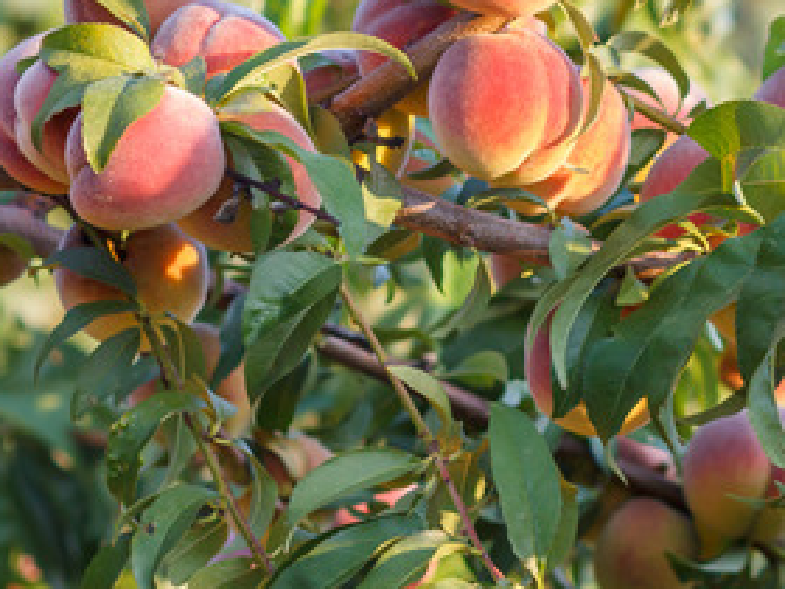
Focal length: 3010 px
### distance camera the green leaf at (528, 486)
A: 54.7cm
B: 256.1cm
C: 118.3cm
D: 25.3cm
C: 118.3cm

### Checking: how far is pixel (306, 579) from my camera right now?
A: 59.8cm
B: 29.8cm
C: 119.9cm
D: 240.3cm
C: 119.9cm

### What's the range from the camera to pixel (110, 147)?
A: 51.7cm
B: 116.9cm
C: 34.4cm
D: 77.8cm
B: 116.9cm

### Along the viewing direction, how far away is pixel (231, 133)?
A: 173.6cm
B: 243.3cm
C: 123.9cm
C: 123.9cm

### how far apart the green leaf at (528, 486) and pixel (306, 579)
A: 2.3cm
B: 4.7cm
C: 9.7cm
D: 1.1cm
C: 9.7cm

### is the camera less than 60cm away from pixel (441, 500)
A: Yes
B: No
B: No

